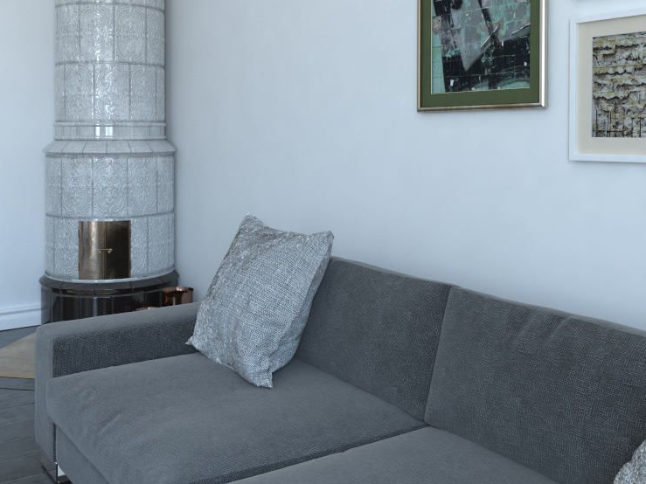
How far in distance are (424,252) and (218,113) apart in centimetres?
166

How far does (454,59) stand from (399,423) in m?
1.18

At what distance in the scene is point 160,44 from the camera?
13.9 ft

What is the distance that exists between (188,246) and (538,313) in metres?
2.78

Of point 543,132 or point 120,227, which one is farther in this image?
point 120,227

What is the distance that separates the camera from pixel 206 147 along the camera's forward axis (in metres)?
4.10

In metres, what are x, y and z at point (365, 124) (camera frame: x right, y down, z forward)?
(0.17, -0.46, 2.96)

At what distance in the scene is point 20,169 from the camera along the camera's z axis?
444 cm

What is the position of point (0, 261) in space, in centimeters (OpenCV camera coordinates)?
(-184, 11, 445)

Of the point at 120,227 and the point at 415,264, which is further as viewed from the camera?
the point at 120,227

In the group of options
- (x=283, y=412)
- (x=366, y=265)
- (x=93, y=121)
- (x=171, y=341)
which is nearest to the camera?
(x=283, y=412)

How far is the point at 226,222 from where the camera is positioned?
397 centimetres

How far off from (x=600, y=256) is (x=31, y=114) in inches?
135

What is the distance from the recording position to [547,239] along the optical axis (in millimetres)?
2301

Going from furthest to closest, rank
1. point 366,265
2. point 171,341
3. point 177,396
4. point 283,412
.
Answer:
point 171,341 → point 366,265 → point 177,396 → point 283,412

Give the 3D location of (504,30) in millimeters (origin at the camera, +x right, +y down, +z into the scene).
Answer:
(570, -661, 2345)

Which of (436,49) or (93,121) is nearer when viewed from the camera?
(436,49)

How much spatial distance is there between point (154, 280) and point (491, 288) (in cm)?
229

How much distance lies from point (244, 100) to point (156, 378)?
1711 millimetres

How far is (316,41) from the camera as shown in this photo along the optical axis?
10.5 feet

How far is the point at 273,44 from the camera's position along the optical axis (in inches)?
137

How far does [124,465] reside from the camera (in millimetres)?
1971

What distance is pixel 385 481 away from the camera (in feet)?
5.73
